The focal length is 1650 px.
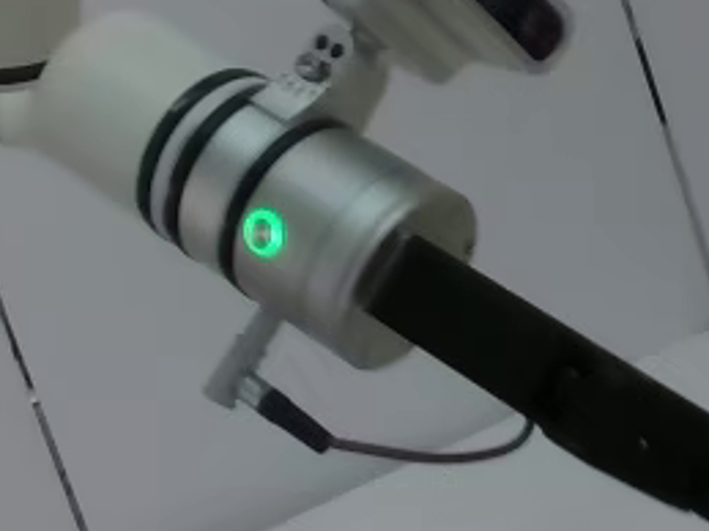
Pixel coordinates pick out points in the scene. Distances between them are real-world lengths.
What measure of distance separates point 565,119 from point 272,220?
0.53 m

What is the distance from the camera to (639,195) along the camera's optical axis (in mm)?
1005

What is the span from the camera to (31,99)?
0.54 meters

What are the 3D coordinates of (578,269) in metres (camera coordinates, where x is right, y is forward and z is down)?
(0.136, 1.000, 0.003)

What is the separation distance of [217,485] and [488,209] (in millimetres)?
224

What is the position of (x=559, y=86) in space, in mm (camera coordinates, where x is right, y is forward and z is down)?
(122, 979, -107)

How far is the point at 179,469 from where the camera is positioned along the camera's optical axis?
3.107 feet

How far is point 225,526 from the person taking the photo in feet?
3.15

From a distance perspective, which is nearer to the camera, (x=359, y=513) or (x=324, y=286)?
(x=324, y=286)

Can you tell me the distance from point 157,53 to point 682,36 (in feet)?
1.61

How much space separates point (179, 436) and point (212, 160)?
46.9 centimetres

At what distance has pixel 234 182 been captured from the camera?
1.612 ft

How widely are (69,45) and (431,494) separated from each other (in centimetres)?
45.0

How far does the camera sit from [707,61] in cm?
92.8

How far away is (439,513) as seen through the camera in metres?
0.88

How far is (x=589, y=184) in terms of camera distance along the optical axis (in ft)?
3.26

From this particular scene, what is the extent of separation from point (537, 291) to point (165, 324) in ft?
0.74

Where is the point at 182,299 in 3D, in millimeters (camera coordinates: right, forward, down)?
(-96, 934, 19)

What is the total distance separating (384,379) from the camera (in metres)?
0.98

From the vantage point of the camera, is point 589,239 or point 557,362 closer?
point 557,362
